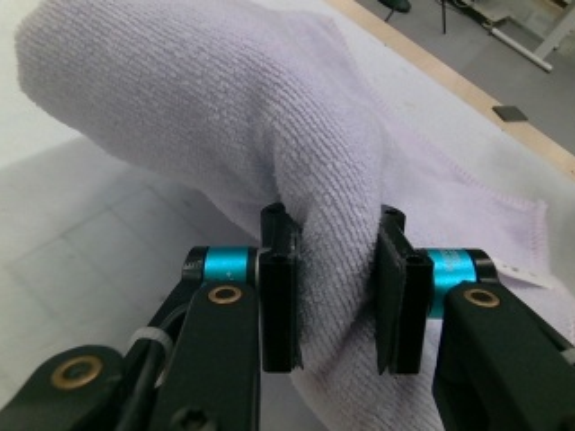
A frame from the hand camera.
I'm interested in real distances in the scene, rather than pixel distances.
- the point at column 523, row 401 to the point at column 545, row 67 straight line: 339.6 centimetres
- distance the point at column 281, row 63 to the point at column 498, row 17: 359.6 centimetres
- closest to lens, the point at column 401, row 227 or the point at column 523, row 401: the point at column 523, row 401
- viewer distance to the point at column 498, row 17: 294.1 centimetres
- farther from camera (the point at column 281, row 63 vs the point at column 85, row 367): the point at column 281, row 63
